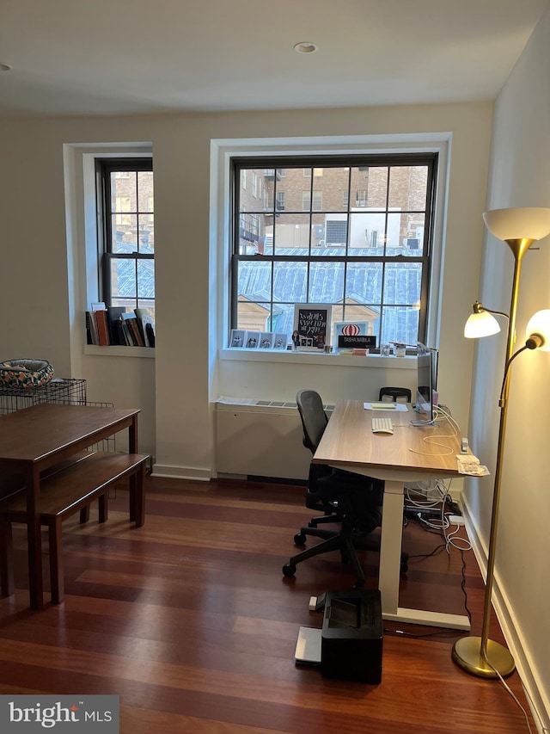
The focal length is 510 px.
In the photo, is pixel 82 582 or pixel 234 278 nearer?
pixel 82 582

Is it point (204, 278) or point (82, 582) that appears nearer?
point (82, 582)

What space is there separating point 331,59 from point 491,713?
3.22 meters

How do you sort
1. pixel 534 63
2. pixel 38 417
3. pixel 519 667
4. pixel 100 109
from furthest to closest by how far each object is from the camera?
pixel 100 109
pixel 38 417
pixel 534 63
pixel 519 667

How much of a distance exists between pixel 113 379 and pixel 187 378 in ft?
2.53

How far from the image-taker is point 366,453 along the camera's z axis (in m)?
2.43

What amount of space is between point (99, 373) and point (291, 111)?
2.63 meters

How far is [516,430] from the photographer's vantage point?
2.46m

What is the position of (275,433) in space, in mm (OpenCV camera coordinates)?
(3, 530, 4070)

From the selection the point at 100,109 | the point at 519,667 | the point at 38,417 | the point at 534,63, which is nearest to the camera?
the point at 519,667

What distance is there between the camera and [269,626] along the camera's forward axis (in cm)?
234

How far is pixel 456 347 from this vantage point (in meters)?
3.69

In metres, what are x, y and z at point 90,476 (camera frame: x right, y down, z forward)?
(-1.05, 0.62, 2.88)

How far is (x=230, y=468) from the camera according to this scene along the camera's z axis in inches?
164

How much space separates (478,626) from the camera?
2.37m

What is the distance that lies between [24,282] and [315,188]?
2540mm

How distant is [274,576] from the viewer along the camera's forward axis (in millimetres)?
2750

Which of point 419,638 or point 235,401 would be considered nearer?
point 419,638

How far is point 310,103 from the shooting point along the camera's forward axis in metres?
3.58

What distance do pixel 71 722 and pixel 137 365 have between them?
2909mm

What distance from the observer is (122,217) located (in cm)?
441

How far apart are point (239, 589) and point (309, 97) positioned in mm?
3124

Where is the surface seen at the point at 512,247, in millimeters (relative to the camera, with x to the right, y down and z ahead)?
(923, -464, 1972)
